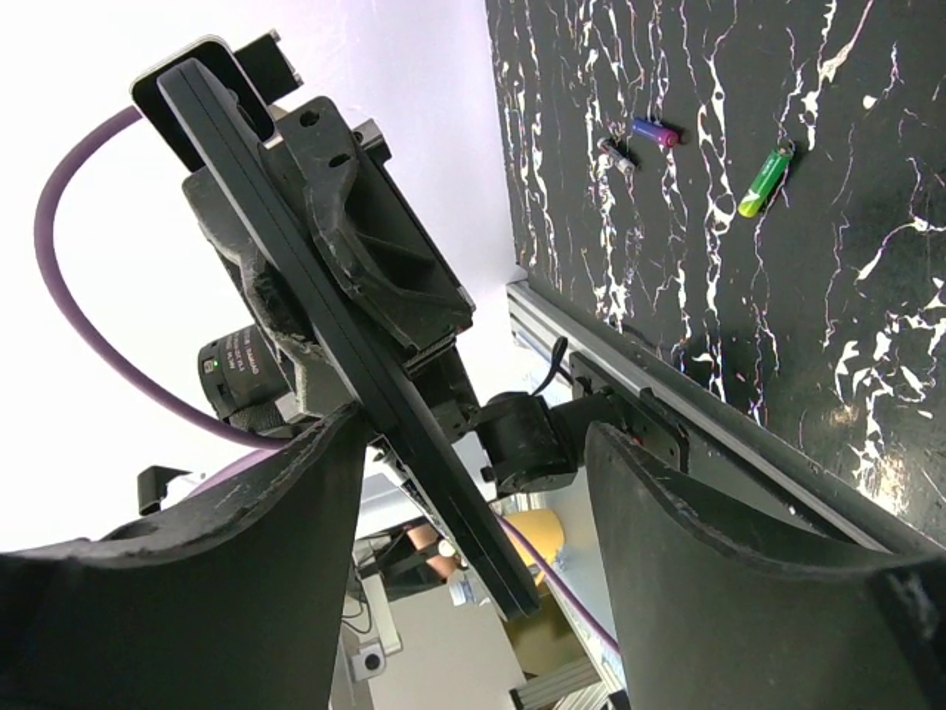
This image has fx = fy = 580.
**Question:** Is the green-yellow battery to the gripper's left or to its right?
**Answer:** right

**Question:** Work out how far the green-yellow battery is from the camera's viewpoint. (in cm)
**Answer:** 29.5 cm

